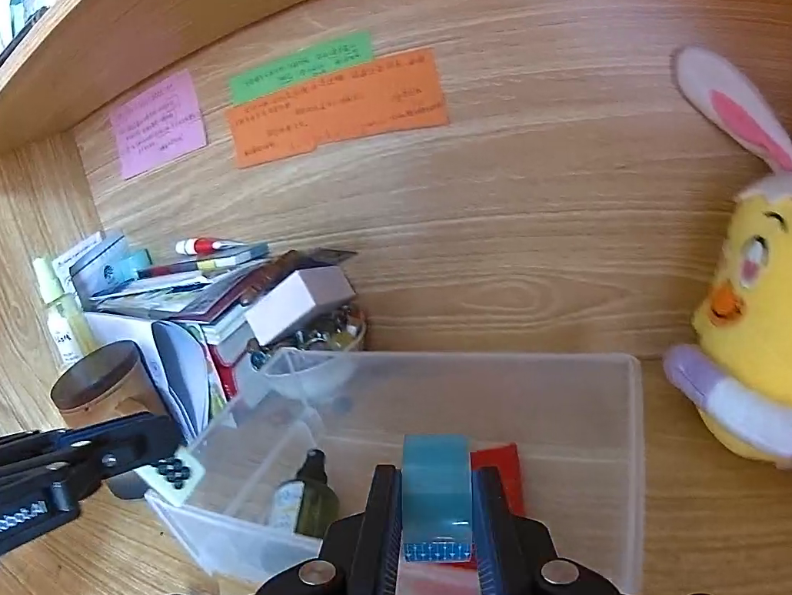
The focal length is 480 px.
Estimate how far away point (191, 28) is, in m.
0.260
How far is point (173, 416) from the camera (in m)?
0.382
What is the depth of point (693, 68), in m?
0.236
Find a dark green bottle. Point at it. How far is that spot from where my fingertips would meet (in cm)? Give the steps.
Where the fingertips would meet: pixel (435, 497), depth ≈ 12.9 cm
Dark green bottle: pixel (305, 502), depth ≈ 26.6 cm
Ahead = object depth - fingertip depth = 26.6 - 12.9 = 13.7 cm
Right of the fingertips ≈ -7.5 cm
Down from the fingertips ≈ 4.3 cm
Straight-line distance = sqrt(ahead^2 + right^2 + down^2) = sqrt(13.7^2 + (-7.5)^2 + 4.3^2) = 16.2 cm
